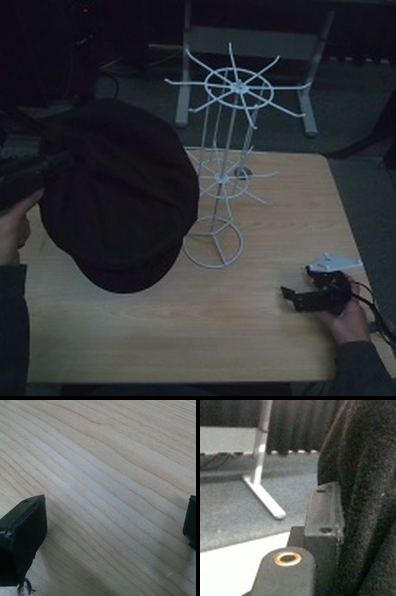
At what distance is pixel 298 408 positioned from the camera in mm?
2422

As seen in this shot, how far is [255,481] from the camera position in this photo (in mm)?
2029

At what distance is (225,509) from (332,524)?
1786mm

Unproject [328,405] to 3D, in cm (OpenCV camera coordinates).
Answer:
(25.3, -75.2, 254.6)

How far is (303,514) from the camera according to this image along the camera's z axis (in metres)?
1.938

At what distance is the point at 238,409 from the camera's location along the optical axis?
212.0cm

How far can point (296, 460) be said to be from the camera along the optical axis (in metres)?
2.684

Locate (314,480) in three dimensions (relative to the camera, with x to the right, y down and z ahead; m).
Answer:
(0.128, -0.132, 2.402)

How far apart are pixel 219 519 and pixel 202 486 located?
370 mm

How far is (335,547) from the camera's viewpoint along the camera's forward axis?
0.264 ft

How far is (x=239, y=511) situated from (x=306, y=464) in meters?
0.960

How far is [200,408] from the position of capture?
199.5cm

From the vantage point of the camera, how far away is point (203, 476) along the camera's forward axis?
6.985ft

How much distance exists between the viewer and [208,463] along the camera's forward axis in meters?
2.296

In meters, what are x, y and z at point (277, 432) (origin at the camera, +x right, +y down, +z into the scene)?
(-0.146, -0.500, 2.455)

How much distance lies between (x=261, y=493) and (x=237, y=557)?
140.3 centimetres

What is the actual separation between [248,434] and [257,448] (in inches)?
3.77
